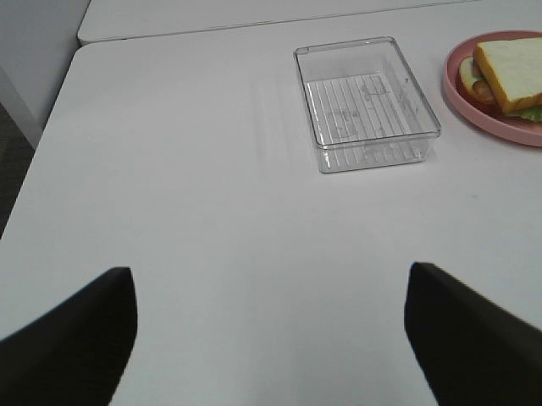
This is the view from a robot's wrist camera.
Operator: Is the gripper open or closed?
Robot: The gripper is open, with its two dark fingers well apart.
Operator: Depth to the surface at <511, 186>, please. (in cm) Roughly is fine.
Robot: About 45 centimetres.
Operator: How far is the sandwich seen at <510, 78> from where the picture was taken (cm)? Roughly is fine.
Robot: Roughly 49 centimetres.
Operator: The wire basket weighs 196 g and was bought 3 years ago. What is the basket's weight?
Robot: 196 g
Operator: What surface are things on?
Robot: They are on a plain white tabletop.
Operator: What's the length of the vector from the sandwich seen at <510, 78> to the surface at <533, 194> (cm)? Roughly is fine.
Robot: 14 centimetres
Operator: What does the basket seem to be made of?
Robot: Metal wire
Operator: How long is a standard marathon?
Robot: A standard marathon is about 42.2 kilometres long.
